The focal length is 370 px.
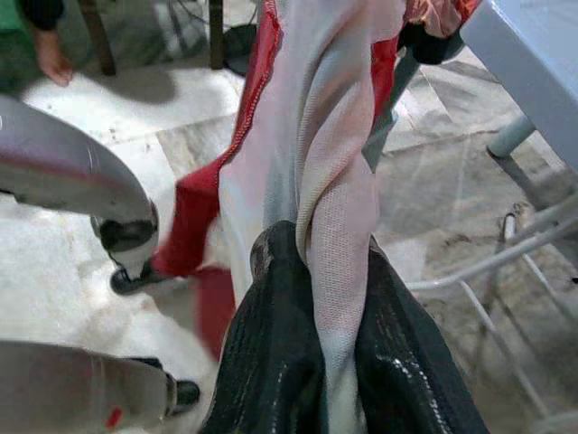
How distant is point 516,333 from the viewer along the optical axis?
3.044 feet

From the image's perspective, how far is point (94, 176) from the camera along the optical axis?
39.4cm

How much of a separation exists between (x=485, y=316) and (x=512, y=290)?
0.235 meters

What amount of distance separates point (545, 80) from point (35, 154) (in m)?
0.460

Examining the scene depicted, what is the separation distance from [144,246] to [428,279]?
730mm

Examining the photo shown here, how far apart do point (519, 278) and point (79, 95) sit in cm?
136.5

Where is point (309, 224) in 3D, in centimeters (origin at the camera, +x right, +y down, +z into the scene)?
(0.4, 0.2, 6.8)

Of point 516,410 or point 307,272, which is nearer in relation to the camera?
point 307,272

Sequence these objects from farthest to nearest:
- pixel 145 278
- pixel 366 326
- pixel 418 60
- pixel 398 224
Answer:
pixel 398 224 > pixel 145 278 > pixel 418 60 > pixel 366 326

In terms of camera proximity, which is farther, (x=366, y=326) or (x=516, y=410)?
(x=516, y=410)

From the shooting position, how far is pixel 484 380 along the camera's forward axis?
866 millimetres

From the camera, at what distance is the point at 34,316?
795 mm

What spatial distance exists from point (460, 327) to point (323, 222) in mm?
997

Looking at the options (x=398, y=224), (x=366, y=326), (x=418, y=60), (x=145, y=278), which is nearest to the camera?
(x=366, y=326)

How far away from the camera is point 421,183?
3.638 ft

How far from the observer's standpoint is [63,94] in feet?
3.483

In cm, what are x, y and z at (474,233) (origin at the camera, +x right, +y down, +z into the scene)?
(54.2, 5.9, 105.6)

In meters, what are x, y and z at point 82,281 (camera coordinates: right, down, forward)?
(-0.477, 0.159, 0.843)

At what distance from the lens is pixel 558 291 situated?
100.7 centimetres

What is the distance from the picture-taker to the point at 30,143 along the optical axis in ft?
1.093

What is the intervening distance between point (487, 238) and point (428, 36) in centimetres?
68.2

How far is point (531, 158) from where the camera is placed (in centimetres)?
121.9

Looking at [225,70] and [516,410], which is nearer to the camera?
[516,410]
